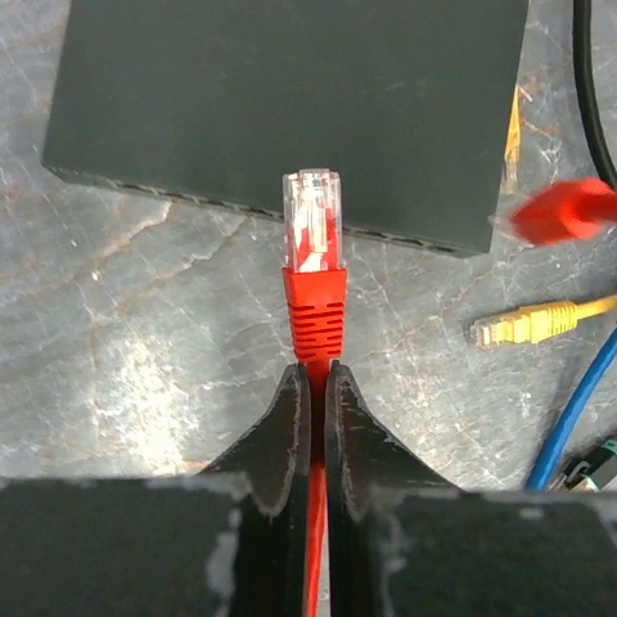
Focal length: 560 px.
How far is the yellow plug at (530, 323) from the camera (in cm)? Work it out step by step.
True size ≈ 4.5 cm
Opposite edges: (472, 332), (579, 317)
Apparent size = √((579 − 472)² + (332 − 317)²) = 108 px
Depth = focal length × true size ÷ apparent size = 560 × 4.5 ÷ 108 = 23.3 cm
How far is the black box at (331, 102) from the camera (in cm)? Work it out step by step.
True size ≈ 15.6 cm
Opposite edges: (61, 61), (506, 129)
Apparent size = √((506 − 61)² + (129 − 61)²) = 450 px
Depth = focal length × true size ÷ apparent size = 560 × 15.6 ÷ 450 = 19.4 cm
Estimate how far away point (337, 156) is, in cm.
19.6
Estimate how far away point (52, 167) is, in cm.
18.1
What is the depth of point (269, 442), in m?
0.092
